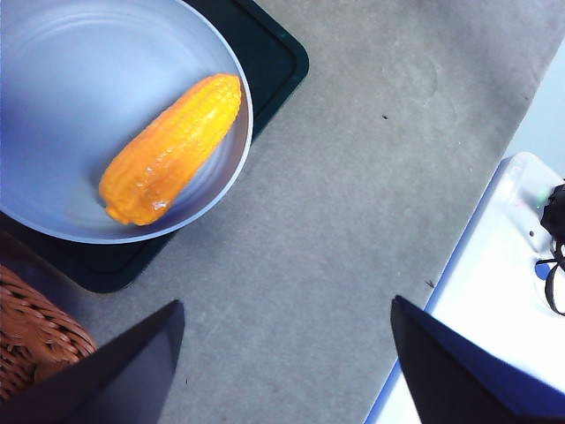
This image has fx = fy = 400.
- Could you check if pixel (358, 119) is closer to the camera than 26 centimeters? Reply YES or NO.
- NO
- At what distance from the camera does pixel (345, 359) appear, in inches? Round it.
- approx. 13 inches
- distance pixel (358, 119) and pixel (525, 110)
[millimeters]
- approx. 210 millimeters
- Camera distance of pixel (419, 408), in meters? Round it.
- approx. 0.10 meters
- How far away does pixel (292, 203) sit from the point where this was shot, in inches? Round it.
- approx. 14 inches
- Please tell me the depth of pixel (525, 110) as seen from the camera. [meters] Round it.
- approx. 0.45 meters
